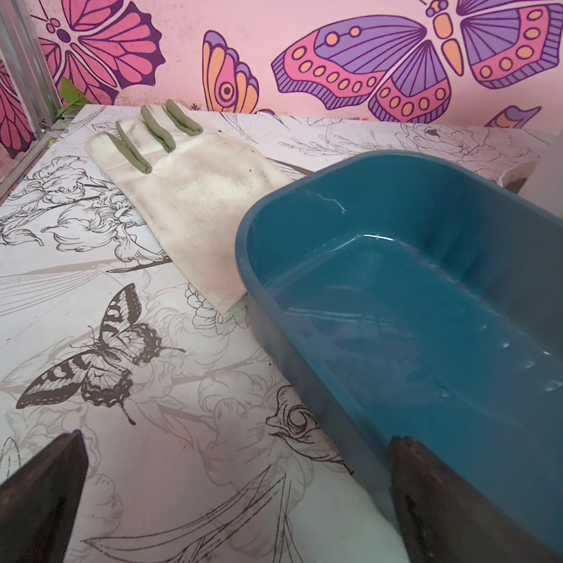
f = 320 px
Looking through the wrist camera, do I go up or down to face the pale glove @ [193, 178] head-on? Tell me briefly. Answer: Up, as the camera sees it.
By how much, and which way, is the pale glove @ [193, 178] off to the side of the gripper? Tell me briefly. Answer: For the pale glove @ [193, 178]: 0.040m to the left.
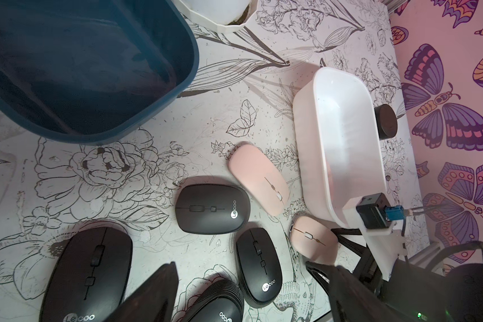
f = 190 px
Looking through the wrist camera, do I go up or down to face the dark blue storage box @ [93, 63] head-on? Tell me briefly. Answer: Up, as the camera sees it.
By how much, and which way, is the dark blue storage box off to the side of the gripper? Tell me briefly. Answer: For the dark blue storage box: 0.178m to the left.
